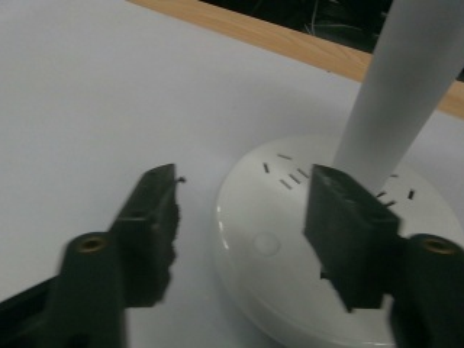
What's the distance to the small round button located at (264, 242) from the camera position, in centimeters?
14.0 cm
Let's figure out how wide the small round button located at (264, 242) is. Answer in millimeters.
11 mm
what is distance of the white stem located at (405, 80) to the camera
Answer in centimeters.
8.7 cm
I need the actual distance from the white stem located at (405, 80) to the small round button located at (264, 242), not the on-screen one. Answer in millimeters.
83 mm
